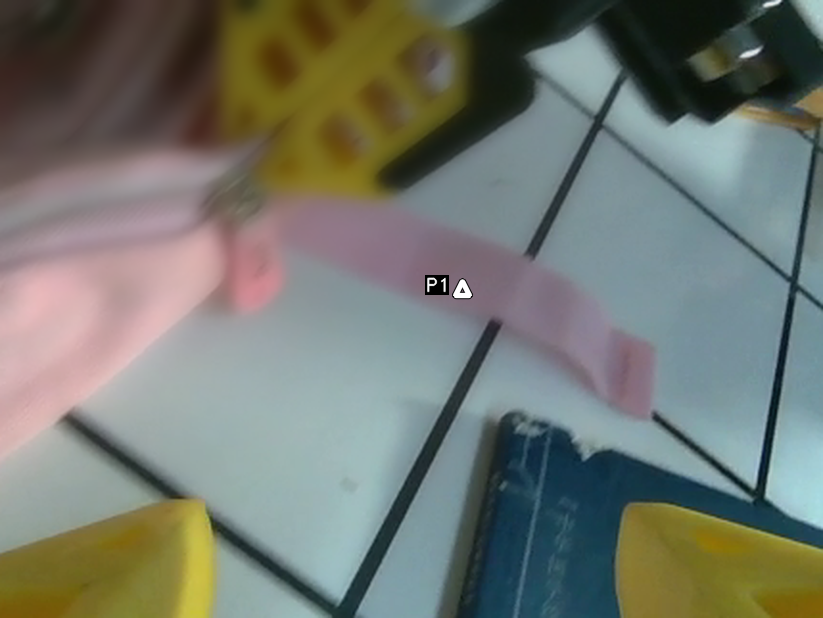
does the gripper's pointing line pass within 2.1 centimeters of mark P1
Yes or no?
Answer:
no
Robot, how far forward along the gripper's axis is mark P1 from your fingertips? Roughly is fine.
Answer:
12 centimeters
